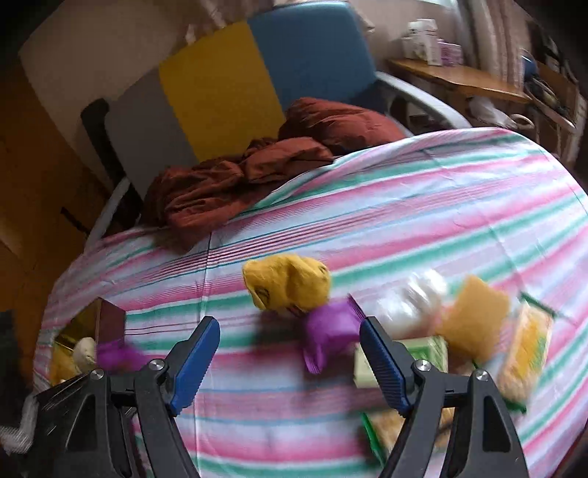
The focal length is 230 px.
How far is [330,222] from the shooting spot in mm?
262

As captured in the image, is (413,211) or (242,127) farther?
(242,127)

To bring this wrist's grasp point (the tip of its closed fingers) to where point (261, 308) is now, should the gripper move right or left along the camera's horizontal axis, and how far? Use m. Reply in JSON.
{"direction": "left", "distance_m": 0.025}

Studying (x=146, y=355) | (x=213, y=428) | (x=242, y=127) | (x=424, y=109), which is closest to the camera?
(x=213, y=428)

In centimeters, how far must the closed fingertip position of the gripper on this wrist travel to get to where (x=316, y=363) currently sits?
5.3

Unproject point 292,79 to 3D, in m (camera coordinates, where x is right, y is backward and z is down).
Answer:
(0.013, -0.590, -0.599)

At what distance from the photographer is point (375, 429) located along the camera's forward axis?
0.122 meters

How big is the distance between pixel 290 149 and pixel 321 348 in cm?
26.3

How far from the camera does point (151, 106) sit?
611mm

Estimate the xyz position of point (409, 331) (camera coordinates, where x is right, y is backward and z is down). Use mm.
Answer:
(92, -147, 57)

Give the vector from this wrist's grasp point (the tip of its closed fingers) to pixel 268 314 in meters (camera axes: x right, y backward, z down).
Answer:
(-0.021, -0.091, 0.021)

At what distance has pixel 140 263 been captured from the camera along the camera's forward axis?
0.337 m

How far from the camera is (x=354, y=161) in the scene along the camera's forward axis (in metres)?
0.295

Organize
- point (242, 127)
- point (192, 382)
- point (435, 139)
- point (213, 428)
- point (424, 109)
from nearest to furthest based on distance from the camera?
1. point (192, 382)
2. point (213, 428)
3. point (435, 139)
4. point (424, 109)
5. point (242, 127)

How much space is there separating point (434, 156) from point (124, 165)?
1.134 m

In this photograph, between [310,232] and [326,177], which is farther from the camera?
[326,177]

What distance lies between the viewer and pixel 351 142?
16.08 inches

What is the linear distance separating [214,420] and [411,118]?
1.373 m

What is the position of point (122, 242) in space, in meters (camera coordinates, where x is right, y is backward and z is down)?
(-0.376, -0.410, -0.032)

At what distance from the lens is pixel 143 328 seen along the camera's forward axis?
255 mm

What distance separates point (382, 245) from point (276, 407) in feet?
0.622

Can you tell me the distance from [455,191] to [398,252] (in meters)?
0.135

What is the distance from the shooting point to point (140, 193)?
883 mm

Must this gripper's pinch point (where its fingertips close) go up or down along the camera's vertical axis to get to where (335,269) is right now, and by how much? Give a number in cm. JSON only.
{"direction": "up", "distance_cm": 2.3}

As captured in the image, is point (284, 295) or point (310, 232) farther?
point (310, 232)

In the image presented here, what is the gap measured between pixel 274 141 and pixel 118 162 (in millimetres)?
859

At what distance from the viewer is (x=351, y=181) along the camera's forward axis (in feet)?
0.948
